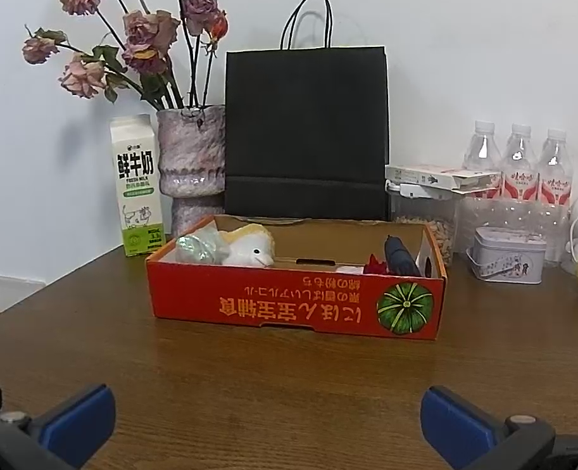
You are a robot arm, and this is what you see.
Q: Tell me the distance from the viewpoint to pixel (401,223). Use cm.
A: Around 67.5cm
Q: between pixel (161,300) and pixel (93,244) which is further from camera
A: Pixel (93,244)
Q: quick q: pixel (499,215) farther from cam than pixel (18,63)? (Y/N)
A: N
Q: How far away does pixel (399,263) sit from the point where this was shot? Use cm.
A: Around 50.4cm
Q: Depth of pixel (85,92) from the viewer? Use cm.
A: Around 65.4cm
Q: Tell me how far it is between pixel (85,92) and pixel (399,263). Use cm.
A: Around 52.1cm
